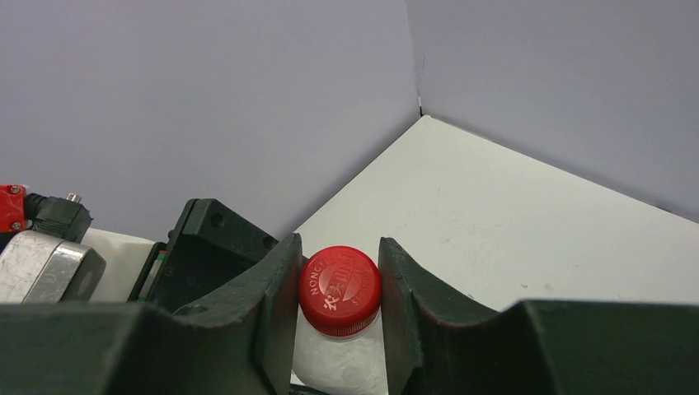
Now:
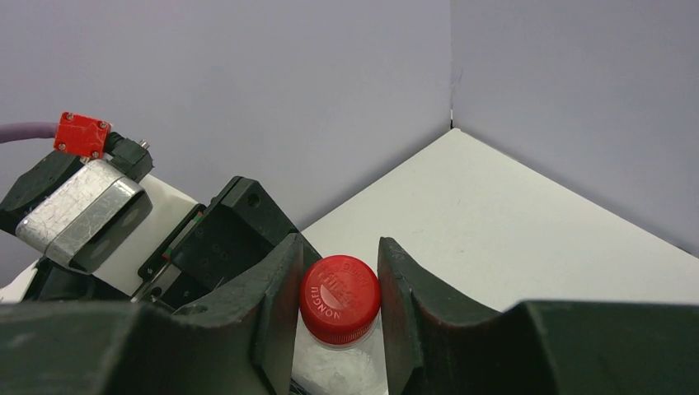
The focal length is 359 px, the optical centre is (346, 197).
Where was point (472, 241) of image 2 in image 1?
[457, 228]
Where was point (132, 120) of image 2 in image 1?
[79, 149]
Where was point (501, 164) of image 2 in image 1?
[476, 146]
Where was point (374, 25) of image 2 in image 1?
[329, 19]
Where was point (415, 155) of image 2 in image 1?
[390, 147]
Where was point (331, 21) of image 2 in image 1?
[284, 19]
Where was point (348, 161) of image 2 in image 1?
[321, 162]
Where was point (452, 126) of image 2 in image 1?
[422, 113]
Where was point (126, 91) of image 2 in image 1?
[68, 119]
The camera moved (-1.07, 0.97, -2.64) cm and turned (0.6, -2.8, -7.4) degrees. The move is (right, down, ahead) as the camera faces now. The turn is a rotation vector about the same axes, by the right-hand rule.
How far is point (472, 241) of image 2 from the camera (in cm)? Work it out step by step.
Same point in image 1: (457, 228)
Lens distortion: small
Corrected for the turn = (457, 228) rotated by (-0.6, 2.8, 7.4) degrees = (471, 248)
Disparity in y = 248 - 241 = 7 px, too small to triangulate
Depth ~ 74.2 cm
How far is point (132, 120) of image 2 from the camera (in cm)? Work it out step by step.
Same point in image 1: (79, 149)
Lens distortion: small
Corrected for the turn = (79, 149) rotated by (-0.6, 2.8, 7.4) degrees = (113, 123)
Disparity in x = 113 - 132 = -19 px
Pixels from centre = 113 - 346 = -233 px
Depth = (focal length * move right - pixels from centre * move ahead) / disparity = (359 * (-1.07) - (-233) * (-2.64)) / (-19) = (-384.13 - 615.12) / (-19) = -999.25 / (-19) = 52.6 cm
